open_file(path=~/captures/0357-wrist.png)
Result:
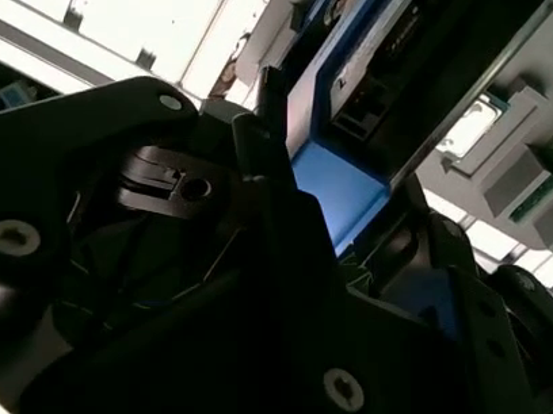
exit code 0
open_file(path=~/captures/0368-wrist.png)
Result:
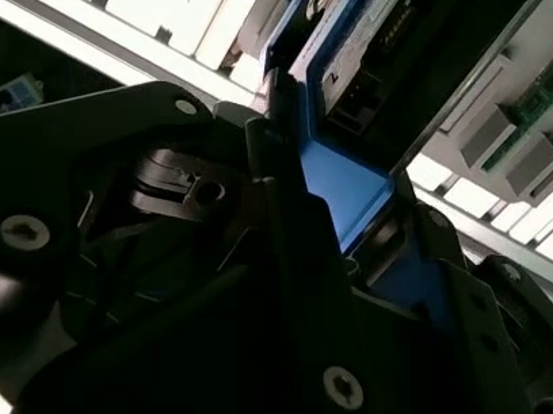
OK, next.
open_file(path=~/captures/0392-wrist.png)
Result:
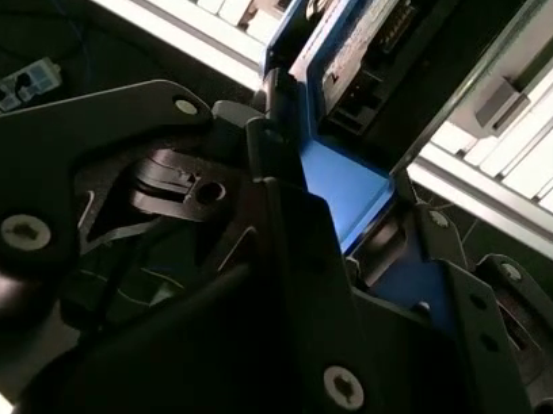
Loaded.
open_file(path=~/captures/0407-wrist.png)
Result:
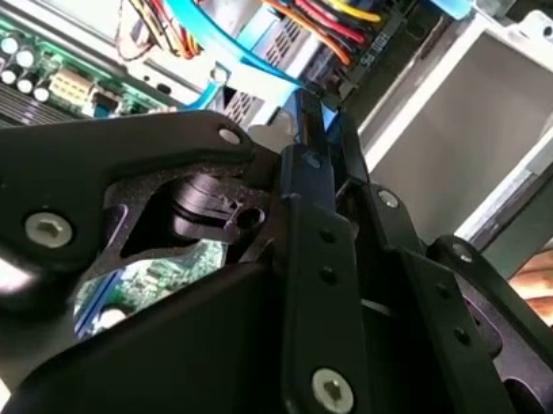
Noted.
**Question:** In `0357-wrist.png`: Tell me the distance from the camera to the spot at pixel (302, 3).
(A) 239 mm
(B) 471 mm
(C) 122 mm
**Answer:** A

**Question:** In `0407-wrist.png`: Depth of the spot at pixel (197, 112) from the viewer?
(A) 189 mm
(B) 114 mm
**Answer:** B

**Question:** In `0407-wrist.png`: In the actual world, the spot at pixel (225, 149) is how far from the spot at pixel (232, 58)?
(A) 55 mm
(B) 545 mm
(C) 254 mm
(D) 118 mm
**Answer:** A

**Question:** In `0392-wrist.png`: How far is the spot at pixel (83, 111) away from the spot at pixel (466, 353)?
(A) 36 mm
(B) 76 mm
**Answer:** B

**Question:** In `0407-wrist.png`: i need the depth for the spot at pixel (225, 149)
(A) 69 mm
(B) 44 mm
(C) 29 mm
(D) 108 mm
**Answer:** D

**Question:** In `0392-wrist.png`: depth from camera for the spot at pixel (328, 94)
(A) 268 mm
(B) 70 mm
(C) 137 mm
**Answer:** C

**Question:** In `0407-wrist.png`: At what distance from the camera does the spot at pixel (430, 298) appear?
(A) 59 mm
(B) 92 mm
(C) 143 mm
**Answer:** B

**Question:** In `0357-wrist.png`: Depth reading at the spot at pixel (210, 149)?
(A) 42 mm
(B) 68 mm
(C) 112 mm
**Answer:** C

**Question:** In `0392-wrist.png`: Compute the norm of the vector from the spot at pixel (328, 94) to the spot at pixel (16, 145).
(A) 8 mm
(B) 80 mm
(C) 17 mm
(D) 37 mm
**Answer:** B

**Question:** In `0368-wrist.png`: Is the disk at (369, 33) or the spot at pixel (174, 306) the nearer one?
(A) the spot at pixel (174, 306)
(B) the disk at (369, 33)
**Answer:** A

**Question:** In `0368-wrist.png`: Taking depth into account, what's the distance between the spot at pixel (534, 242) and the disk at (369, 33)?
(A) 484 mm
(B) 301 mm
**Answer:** B

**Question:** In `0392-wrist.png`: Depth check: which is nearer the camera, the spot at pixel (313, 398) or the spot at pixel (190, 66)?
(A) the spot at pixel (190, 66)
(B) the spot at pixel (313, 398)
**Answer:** B

